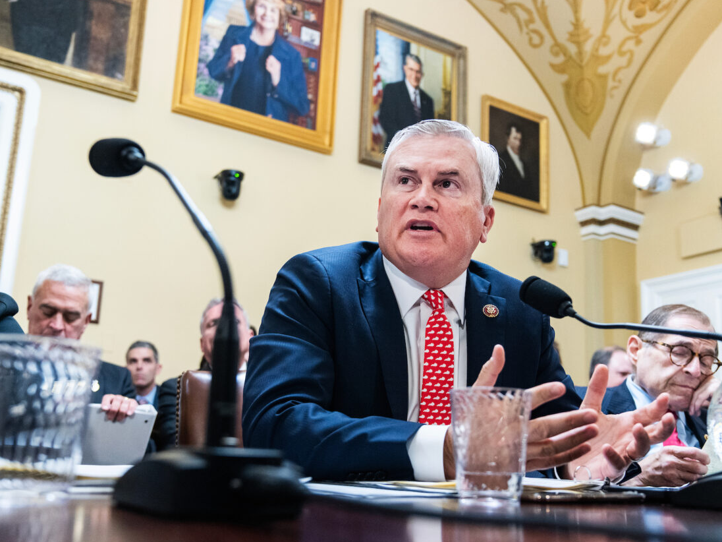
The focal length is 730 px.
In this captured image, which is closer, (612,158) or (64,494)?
(64,494)

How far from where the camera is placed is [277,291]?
1.64 m

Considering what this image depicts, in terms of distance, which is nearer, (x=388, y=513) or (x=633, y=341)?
(x=388, y=513)

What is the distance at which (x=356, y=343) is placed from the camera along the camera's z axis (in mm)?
1551

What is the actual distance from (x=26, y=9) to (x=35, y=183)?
3.55 ft

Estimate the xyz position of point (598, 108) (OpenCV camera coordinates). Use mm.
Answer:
(2208, -1507, 6792)

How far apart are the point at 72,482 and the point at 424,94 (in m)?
5.61

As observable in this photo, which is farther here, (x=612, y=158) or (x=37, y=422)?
(x=612, y=158)

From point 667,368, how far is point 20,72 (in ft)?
13.2

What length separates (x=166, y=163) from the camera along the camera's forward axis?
4.89 m

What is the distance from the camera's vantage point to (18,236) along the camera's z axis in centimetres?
431

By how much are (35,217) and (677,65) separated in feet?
18.0

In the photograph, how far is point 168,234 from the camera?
4.81 metres

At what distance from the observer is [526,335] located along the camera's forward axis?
1.76m

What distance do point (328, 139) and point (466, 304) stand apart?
3.94 meters

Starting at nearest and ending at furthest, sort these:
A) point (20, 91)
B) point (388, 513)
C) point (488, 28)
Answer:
point (388, 513)
point (20, 91)
point (488, 28)

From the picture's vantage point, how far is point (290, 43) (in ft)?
18.0

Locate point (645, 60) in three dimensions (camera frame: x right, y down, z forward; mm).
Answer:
(2574, -1903, 6619)

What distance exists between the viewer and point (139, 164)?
31.2 inches

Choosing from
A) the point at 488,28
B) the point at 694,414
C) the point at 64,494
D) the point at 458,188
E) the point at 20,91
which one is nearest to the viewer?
the point at 64,494

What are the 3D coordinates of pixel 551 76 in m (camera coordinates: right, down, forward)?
(1.77, -1.81, 6.82)

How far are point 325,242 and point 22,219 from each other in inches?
79.1

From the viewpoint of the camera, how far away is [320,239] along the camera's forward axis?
5394 millimetres
